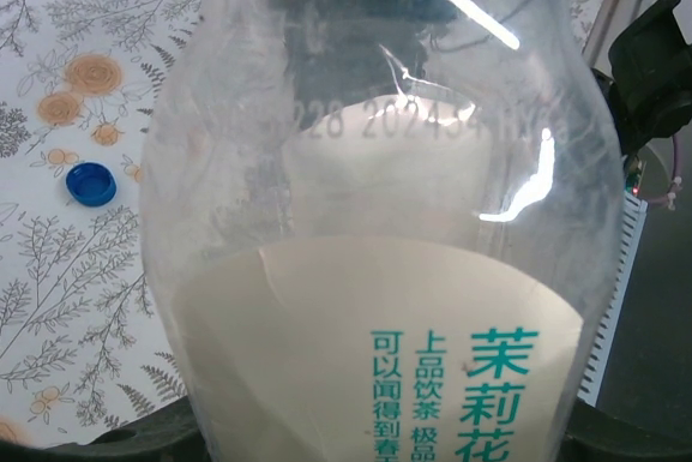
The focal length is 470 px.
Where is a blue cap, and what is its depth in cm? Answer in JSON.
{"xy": [91, 185], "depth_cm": 34.6}
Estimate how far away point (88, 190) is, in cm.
34.5
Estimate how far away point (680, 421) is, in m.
0.429
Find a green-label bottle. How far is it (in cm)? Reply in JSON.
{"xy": [384, 360], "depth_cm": 5.7}
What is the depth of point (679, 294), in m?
0.476
